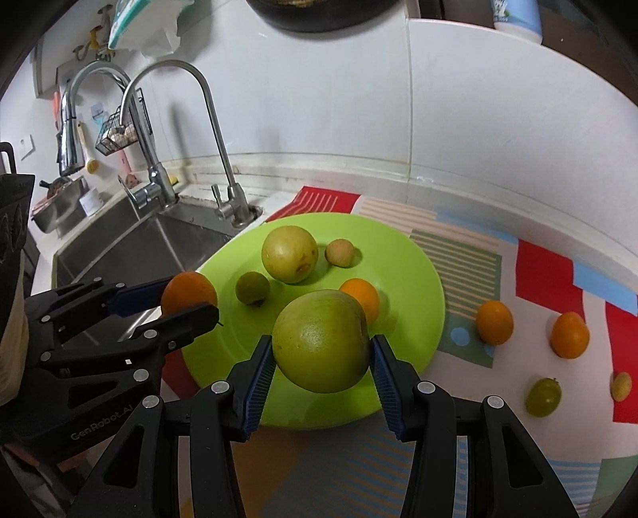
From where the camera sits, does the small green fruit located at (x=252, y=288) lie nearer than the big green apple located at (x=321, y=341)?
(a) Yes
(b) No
b
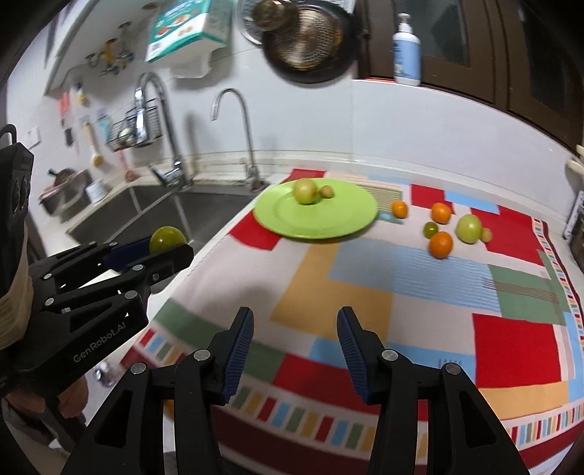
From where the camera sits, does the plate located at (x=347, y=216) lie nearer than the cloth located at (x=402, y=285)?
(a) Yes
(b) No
b
